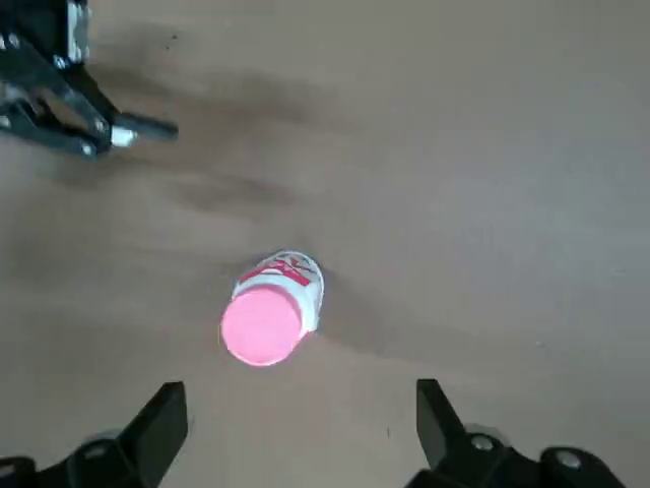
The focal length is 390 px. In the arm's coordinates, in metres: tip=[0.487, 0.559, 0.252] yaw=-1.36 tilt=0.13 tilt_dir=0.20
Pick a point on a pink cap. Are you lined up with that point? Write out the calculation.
Pink cap: pixel (262, 323)
Going straight down, the gripper lands at: (318, 303)
Gap right in the picture ~ -0.022 m
Gap up in the picture ~ 0.018 m, ignoring height (the point only appears below the landing spot because of the viewpoint)
Picture right, in the arm's axes = (cos(yaw), sin(yaw)) = (cos(-1.36), sin(-1.36)) = (0.209, -0.978)
Picture up, in the arm's axes = (-sin(yaw), cos(yaw)) = (0.978, 0.209)
Move = gap right * picture right + gap up * picture up = -0.022 * (0.209, -0.978) + 0.018 * (0.978, 0.209) = (0.013, 0.025) m
Goal = tip + move = (0.487, 0.559) + (0.013, 0.025) = (0.500, 0.584) m
Length of the move = sqrt(0.013**2 + 0.025**2) = 0.028 m
Lined up (within 0.02 m)? 0.028 >= 0.02, so no
